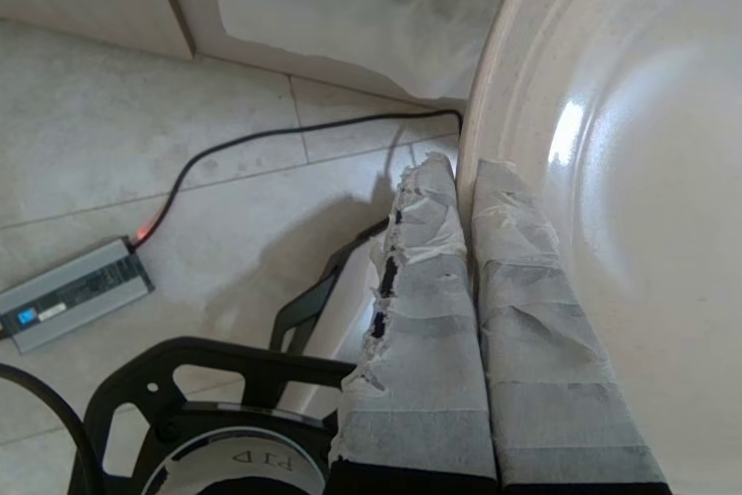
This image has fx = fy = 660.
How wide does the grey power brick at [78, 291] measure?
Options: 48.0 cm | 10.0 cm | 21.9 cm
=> 10.0 cm
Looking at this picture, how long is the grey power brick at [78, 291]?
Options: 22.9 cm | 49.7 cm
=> 22.9 cm
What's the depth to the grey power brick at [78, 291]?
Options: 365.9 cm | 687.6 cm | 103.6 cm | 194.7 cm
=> 103.6 cm
